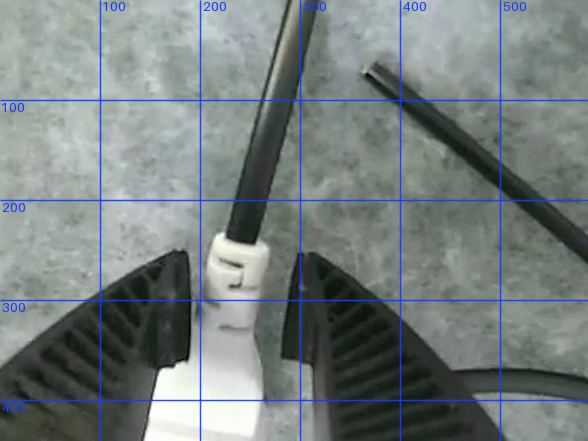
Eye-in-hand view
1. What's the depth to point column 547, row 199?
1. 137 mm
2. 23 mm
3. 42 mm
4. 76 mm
1
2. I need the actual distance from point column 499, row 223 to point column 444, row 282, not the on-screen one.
15 mm
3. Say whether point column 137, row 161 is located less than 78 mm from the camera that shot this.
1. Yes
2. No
2
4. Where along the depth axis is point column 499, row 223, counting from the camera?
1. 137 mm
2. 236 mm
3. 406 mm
1
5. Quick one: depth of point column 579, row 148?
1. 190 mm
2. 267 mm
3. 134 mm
3
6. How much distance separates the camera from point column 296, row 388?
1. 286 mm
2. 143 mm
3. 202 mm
2
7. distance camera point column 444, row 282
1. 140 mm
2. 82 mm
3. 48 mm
1
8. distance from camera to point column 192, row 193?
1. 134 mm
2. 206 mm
1
